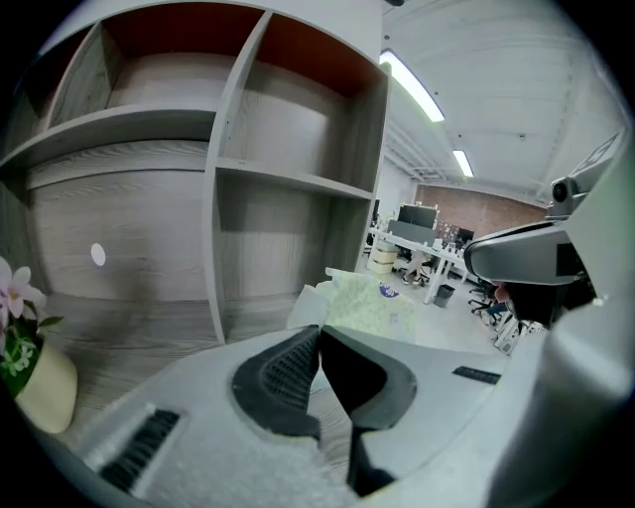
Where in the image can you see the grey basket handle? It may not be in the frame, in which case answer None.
None
Can the camera see the pack right now? (Y/N)
Y.
